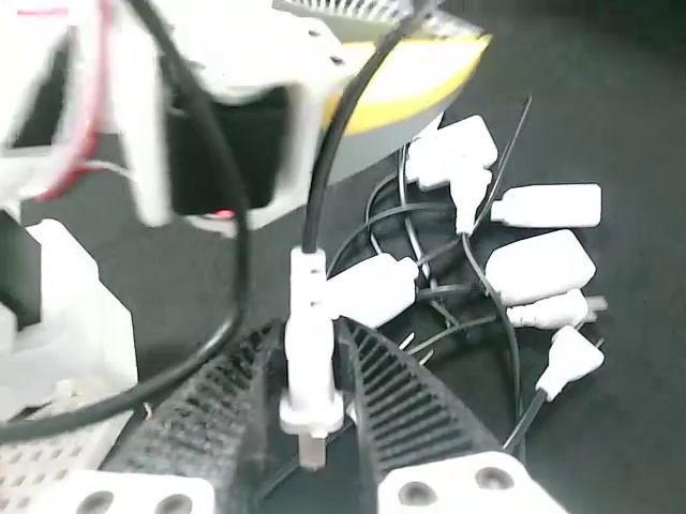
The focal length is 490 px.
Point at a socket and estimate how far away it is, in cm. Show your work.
Location: (538, 267)
Opposite edges: (489, 282), (586, 254)
Apparent size = sqrt((586 - 489)^2 + (282 - 254)^2) = 101 px
Real size: about 5.4 cm
Distance = focal length * real size / apparent size = 490 * 5.4 / 101 = 26.2 cm
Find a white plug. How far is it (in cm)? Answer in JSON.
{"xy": [312, 369], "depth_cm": 11.6}
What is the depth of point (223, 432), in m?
0.09
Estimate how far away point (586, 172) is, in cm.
30.9
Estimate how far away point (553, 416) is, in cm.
23.8
